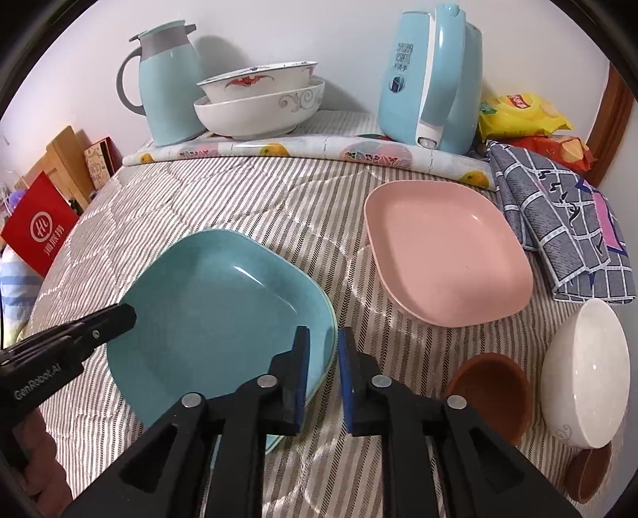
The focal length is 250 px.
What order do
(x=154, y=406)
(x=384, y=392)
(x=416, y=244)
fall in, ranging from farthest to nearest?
(x=416, y=244), (x=154, y=406), (x=384, y=392)

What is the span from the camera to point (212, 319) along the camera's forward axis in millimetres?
157

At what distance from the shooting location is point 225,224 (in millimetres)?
226

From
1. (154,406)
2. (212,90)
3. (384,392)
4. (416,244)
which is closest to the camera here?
(384,392)

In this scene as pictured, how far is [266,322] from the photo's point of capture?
0.507ft

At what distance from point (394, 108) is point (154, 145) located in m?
0.448

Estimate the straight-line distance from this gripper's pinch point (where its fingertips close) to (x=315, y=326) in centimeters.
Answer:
1.6

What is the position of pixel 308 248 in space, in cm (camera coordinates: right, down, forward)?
(-1.3, -1.9, 20.7)

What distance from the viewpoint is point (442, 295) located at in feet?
0.588

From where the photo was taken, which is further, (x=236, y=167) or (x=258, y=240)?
(x=236, y=167)

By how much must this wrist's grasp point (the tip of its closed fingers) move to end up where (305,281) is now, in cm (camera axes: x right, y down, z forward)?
(-1.2, -3.0, 2.0)

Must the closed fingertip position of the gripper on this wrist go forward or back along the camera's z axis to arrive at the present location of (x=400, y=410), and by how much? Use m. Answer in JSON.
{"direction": "back", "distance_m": 0.067}

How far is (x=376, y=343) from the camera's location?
6.38 inches

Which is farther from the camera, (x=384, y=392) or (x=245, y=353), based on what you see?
(x=245, y=353)

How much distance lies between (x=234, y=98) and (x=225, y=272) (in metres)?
0.229

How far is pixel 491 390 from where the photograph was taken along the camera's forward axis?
12.3 centimetres

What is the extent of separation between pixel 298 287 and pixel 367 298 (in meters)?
0.057

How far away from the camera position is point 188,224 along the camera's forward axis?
0.760 ft

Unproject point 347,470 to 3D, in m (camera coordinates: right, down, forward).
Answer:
(0.015, 0.125, 0.116)

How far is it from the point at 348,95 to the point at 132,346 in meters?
0.474

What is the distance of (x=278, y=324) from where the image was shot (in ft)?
0.501

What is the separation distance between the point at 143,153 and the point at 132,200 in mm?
113

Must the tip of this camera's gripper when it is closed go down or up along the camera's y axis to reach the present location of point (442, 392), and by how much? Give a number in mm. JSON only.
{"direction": "down", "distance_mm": 47}

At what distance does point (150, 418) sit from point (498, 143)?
41.6 cm

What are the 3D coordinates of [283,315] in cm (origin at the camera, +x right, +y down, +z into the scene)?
(-2.6, 2.9, 15.5)

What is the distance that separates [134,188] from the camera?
28.4 centimetres
